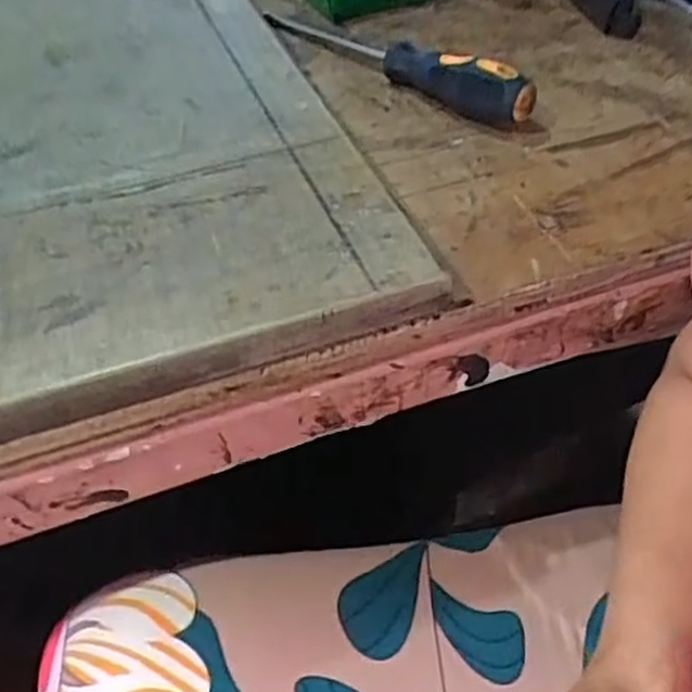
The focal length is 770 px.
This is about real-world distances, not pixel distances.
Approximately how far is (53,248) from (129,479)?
11.7cm

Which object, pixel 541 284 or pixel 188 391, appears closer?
pixel 188 391

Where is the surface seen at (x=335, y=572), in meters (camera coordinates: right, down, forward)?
(-0.006, 0.127, 0.434)

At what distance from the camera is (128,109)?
1.480ft

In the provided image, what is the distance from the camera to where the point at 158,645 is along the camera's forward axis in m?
0.386

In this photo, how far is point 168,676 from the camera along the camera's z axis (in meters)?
0.380

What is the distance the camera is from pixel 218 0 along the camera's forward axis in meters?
0.577

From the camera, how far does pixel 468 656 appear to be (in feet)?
1.299

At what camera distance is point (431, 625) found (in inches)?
15.83

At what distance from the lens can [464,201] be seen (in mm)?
428

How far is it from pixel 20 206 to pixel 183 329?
13.7 cm

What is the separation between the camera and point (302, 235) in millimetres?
367

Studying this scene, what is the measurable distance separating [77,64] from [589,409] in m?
0.676

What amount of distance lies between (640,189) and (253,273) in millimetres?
238

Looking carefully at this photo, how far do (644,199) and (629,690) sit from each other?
27.7 cm

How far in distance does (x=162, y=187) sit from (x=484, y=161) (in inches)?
7.51

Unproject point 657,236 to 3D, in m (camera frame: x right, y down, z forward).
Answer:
(0.165, -0.058, 0.403)

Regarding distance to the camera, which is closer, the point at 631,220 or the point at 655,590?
the point at 655,590

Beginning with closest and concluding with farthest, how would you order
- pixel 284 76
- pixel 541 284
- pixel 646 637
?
pixel 646 637, pixel 541 284, pixel 284 76

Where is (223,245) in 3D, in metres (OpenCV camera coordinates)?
(-0.058, -0.048, 0.366)

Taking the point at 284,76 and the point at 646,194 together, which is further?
the point at 284,76

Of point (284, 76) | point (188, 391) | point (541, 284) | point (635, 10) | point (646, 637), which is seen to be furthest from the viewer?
point (635, 10)

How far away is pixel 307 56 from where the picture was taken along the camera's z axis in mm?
545
